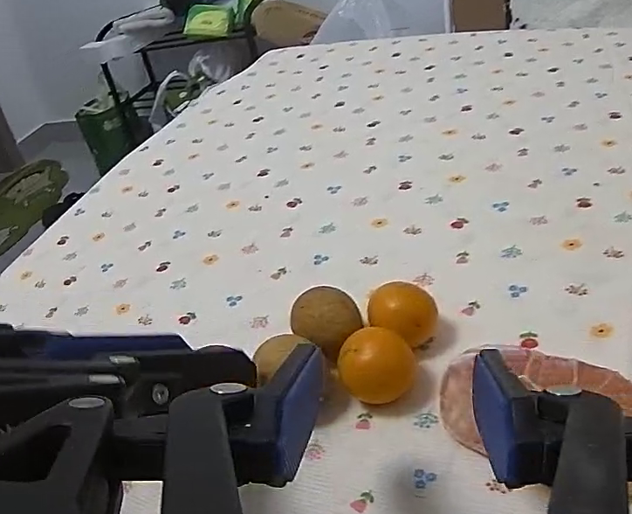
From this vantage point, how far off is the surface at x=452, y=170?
321 millimeters.
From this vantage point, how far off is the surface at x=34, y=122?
2642 millimeters.
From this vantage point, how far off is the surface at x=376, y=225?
299 millimeters.
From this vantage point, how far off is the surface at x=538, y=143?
322 millimeters.
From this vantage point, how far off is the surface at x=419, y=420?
204 millimeters.
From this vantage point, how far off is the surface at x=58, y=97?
2523 millimeters.
